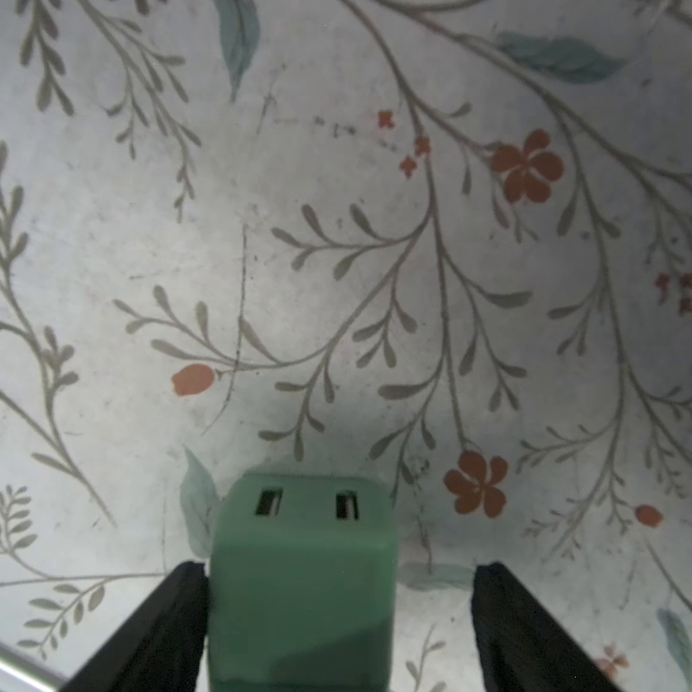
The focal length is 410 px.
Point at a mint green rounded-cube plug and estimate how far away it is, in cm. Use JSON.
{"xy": [305, 546], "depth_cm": 8.2}
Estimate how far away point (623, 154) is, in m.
0.093
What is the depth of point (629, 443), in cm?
10.7
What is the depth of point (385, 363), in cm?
10.1
